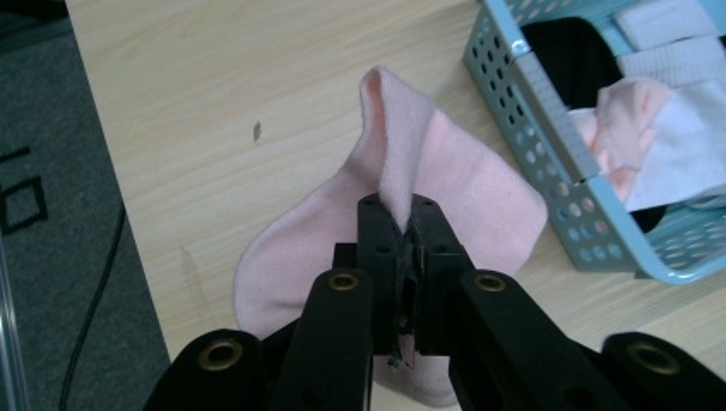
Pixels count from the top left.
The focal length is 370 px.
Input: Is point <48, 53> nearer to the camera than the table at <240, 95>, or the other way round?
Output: the table at <240, 95>
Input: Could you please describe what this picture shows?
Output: A black gripper is holding a pink sock over a light wooden table, with a light blue basket of pink, white and black fabric items beside it.
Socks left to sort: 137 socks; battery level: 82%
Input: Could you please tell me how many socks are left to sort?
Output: 137 socks
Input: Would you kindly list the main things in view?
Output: Pink sock, black gripper, blue basket with fabric items, wooden table, grey floor, black cable
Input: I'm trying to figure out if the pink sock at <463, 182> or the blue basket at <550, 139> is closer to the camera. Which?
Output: the pink sock
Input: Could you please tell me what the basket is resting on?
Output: The basket is resting on the light wooden table.
